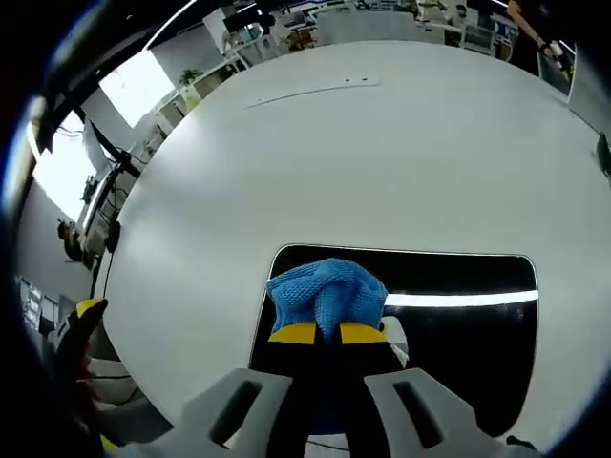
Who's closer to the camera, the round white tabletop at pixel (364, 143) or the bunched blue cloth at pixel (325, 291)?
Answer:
bunched blue cloth
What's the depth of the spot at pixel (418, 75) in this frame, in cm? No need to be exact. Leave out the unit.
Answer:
29
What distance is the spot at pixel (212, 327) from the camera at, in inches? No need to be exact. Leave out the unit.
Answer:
6
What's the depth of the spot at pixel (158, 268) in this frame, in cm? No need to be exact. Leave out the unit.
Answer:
22
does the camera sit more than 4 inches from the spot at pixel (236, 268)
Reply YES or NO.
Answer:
YES
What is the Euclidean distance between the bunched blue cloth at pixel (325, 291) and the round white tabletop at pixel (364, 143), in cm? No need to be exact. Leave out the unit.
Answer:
18
